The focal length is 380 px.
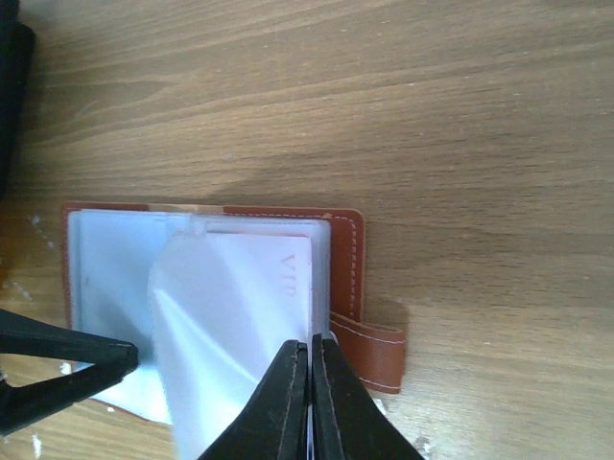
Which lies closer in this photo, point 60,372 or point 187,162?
point 187,162

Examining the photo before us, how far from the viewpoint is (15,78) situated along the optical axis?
0.20 meters

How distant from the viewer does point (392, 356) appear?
0.437 feet

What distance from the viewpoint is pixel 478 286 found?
12.3 cm

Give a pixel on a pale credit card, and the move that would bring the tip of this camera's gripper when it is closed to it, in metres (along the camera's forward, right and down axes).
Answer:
(273, 282), offset (0.036, -0.013, -0.015)

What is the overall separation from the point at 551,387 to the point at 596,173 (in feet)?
0.22

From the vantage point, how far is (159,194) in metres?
0.17

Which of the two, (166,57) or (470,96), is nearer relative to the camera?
(470,96)

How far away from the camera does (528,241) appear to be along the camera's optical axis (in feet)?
0.38

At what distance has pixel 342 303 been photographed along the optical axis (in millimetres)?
139

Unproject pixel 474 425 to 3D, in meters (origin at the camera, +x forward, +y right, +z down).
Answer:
(0.125, 0.056, 0.065)

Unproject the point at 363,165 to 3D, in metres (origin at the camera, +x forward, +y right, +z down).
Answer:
(0.135, 0.020, -0.024)

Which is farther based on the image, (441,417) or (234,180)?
(234,180)

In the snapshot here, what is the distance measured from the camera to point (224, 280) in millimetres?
139

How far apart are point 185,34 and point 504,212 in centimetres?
14.8

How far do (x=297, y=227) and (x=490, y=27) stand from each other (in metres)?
0.09

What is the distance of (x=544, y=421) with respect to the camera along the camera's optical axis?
0.384ft

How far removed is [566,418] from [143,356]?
0.17m
